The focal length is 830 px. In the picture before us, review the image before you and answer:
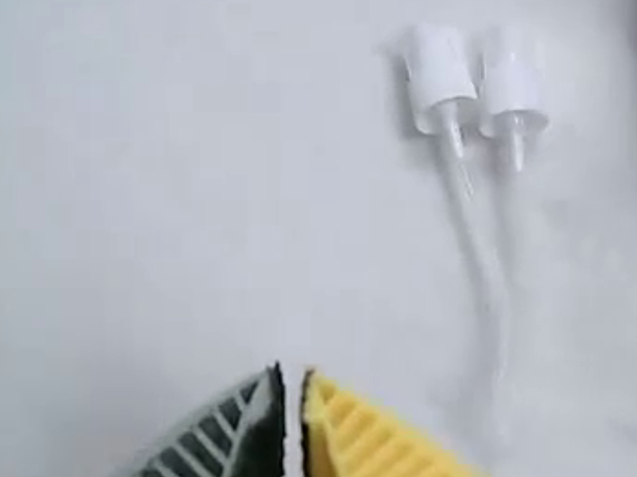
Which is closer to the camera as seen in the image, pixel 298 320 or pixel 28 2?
pixel 298 320

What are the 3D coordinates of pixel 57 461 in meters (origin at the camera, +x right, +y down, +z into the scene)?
(-0.113, 0.097, 0.361)

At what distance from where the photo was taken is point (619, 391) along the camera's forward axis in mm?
265

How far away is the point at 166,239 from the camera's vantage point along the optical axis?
1.209 feet

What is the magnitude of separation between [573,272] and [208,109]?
0.594 feet

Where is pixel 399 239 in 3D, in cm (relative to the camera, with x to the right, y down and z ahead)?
(3.1, 0.0, 31.4)

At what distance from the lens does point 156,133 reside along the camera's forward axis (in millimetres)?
387

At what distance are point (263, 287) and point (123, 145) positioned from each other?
11.1 cm

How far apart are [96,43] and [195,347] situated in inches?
6.80

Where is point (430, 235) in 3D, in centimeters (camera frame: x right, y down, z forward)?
(4.2, -0.1, 30.9)

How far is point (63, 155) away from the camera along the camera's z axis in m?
0.413

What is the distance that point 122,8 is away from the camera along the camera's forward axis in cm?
41.8

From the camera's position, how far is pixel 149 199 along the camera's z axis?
379mm

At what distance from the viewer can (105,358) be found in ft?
1.201

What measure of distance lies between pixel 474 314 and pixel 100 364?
17.1cm

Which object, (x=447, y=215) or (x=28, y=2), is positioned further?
(x=28, y=2)

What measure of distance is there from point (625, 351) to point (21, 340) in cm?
27.0

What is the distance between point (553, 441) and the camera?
270 mm

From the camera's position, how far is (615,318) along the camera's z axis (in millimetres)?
271

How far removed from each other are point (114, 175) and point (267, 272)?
0.336ft
